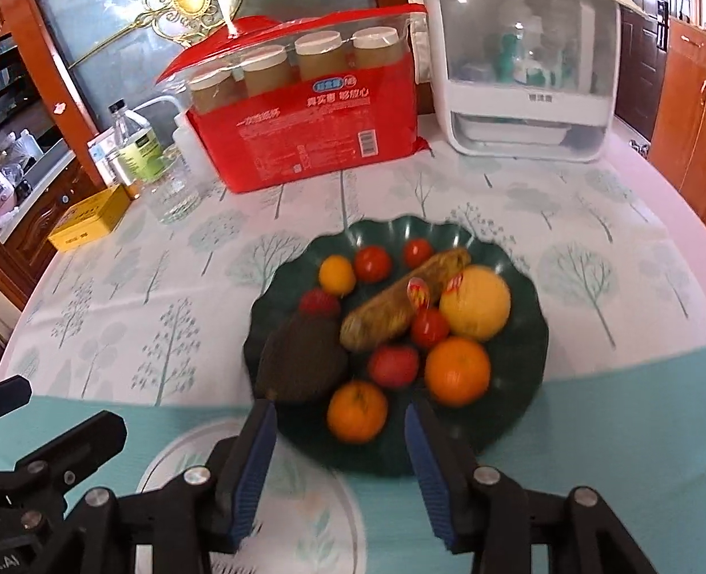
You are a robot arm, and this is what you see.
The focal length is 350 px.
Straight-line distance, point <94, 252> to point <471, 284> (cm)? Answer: approx. 59.6 centimeters
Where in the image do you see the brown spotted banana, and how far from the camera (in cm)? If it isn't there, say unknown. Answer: <397, 305>, 24.4 centimeters
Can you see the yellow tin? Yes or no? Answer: yes
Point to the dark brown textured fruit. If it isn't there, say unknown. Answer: <302, 362>
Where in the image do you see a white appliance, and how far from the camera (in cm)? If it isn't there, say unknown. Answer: <522, 67>, 33.2 centimeters
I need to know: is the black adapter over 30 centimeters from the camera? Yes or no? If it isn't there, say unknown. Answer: unknown
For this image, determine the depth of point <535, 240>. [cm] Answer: approx. 32.6 centimeters
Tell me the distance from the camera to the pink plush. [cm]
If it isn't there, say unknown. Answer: unknown
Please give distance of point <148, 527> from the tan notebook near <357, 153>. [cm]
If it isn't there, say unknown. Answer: unknown
